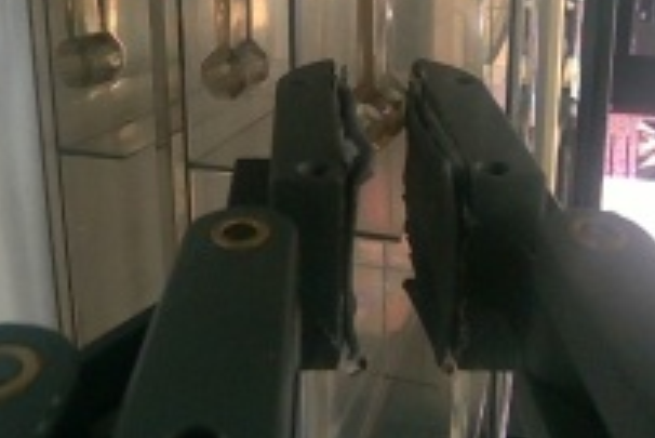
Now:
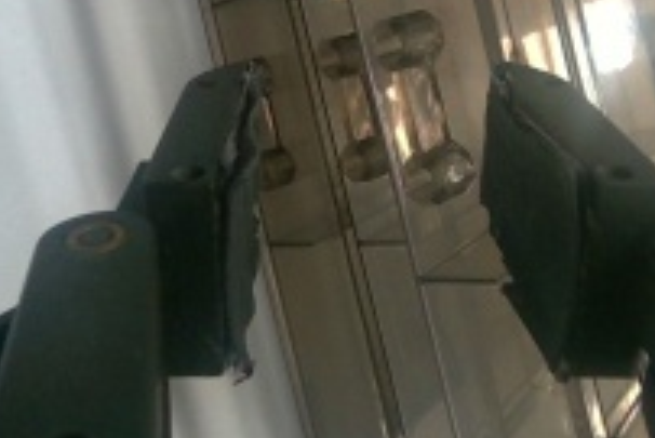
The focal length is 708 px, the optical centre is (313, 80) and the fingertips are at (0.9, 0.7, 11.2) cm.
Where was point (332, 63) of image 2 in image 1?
out of view
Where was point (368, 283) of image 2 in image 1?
[189, 211]
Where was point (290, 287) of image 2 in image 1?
[78, 203]
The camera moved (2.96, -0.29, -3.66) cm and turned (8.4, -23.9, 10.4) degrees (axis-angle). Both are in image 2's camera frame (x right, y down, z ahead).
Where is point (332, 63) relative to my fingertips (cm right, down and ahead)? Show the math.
Match in image 1: out of view, so can't triangulate
Depth ≈ 17.6 cm
Right of the camera = (x − centre x) × depth ÷ focal length = (332 − 313) × 17.6 ÷ 708 = 0.5 cm
Down from the camera = (y − centre y) × depth ÷ focal length = (63 − 80) × 17.6 ÷ 708 = -0.4 cm
Offset = (right, down, depth) − fingertips = (0.5, -0.4, 17.6) − (0.9, 0.7, 11.2) = (-0.4, -1.1, 6.4) cm
Between the fingers? no
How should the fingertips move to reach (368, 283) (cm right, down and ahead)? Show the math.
Match in image 1: (189, 211)
Lens distortion: small
Corrected for the turn = (189, 211) rotated by (-8.4, 23.9, -10.4) degrees = (527, 321)
Shift in x = 527 − 368 = 159 px
Pixels from centre = 527 − 313 = 214 px
Depth = (focal length × move right − pixels from centre × move ahead) ÷ shift = (708 × 2.96 − 214 × (-3.66)) ÷ 159 = (2095.68 − (-783.24)) ÷ 159 = 2878.92 ÷ 159 = 18.1 cm
Right of the camera = (x − centre x) × depth ÷ focal length = (368 − 313) × 18.1 ÷ 708 = 1.4 cm
Down from the camera = (y − centre y) × depth ÷ focal length = (283 − 80) × 18.1 ÷ 708 = 5.2 cm
Offset = (right, down, depth) − fingertips = (1.4, 5.2, 18.1) − (0.9, 0.7, 11.2) = (0.5, 4.5, 6.9) cm
Between the fingers? no
